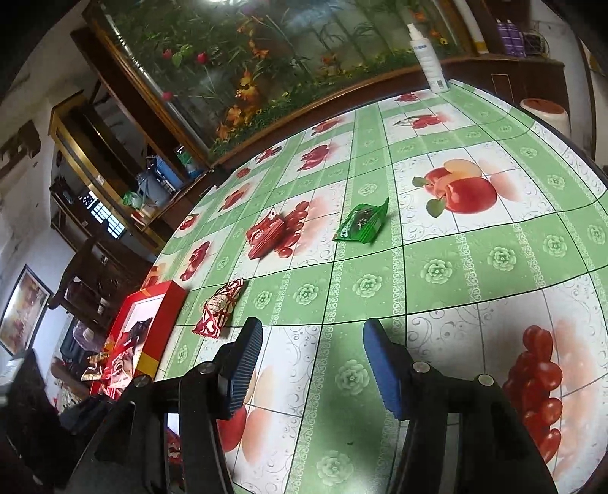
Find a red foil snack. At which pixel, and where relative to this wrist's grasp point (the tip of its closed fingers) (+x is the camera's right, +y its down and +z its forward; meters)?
(219, 308), offset (-0.089, 0.008, 0.081)

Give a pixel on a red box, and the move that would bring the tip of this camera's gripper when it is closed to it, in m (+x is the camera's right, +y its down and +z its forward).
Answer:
[167, 312], offset (-0.199, 0.034, 0.147)

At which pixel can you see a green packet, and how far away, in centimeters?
(363, 224), 18.1 centimeters

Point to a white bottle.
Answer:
[428, 57]

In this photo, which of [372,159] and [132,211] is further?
[132,211]

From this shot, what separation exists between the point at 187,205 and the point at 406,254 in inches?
66.38

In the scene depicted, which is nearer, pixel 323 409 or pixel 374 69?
pixel 323 409

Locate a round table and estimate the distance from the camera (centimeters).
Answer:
(437, 266), 14.3 centimeters

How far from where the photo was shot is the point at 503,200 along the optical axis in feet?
0.455

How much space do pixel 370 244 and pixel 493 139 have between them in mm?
213

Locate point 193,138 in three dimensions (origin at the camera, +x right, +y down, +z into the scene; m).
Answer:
(-0.799, -0.848, 1.306)

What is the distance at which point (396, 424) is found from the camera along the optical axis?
96 mm

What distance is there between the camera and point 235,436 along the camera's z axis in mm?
132

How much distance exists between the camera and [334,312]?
0.166 m

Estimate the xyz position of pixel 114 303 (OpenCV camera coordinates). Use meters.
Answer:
(-0.752, 0.162, 0.655)

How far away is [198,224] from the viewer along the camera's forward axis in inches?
20.58

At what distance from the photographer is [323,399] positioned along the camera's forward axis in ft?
0.414

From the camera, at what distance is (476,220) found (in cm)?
14.5

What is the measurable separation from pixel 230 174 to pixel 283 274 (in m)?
0.605

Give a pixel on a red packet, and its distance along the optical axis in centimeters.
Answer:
(266, 236), 25.3 centimeters

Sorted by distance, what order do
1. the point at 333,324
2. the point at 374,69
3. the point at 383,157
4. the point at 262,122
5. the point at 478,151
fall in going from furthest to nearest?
the point at 262,122 → the point at 374,69 → the point at 383,157 → the point at 478,151 → the point at 333,324

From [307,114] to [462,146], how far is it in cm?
110.2

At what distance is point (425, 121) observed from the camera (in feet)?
0.953
